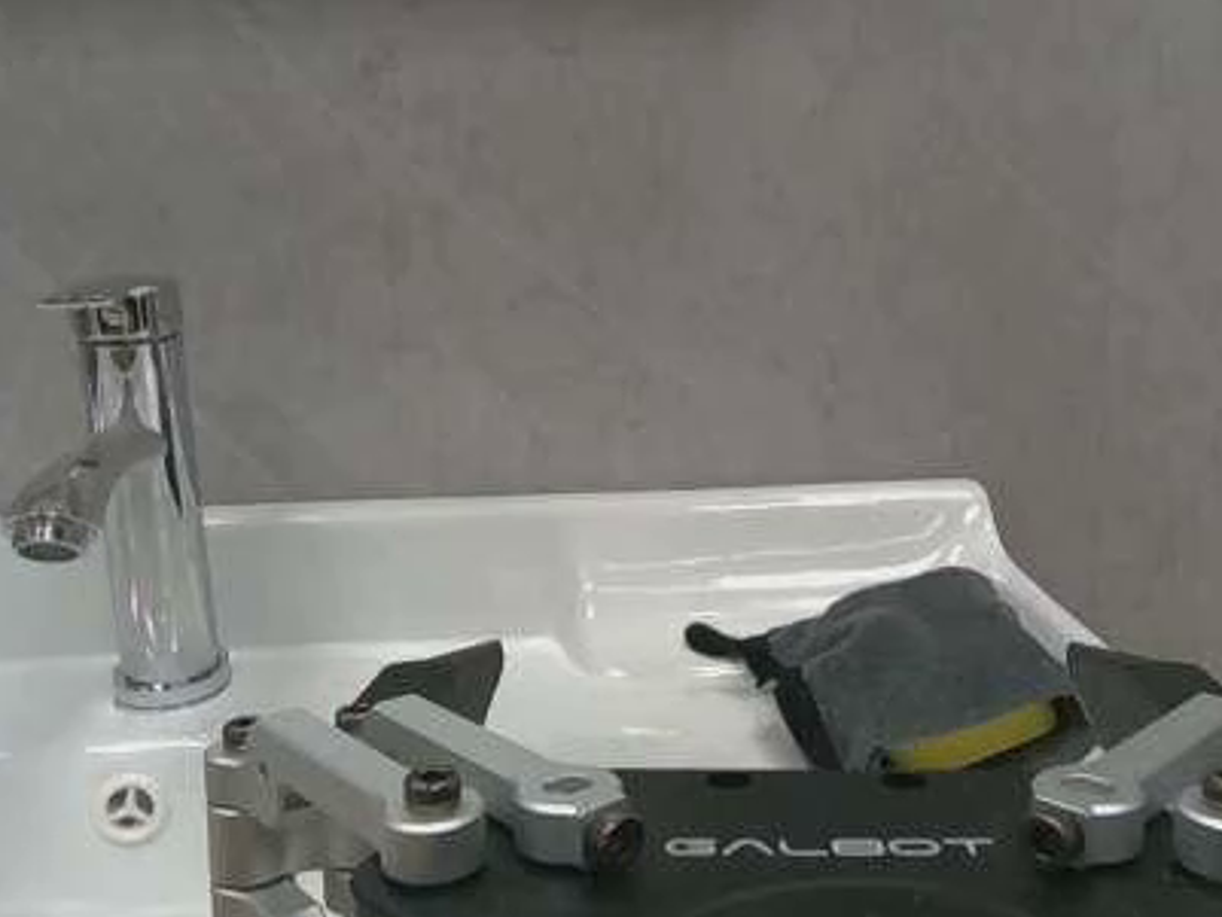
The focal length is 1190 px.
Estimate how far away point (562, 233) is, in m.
0.600
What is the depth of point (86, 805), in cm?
48.6
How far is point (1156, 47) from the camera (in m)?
0.630
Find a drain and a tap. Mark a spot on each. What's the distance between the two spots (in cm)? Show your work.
Drain: at (129, 808), depth ≈ 48.8 cm
Tap: at (172, 613), depth ≈ 52.4 cm
Offset in the image plane ≈ 7.4 cm
Depth offset = 52.4 - 48.8 = 3.6 cm
Straight-line distance = sqrt(offset in the image plane^2 + depth offset^2) = sqrt(7.4^2 + 3.6^2) = 8.2 cm
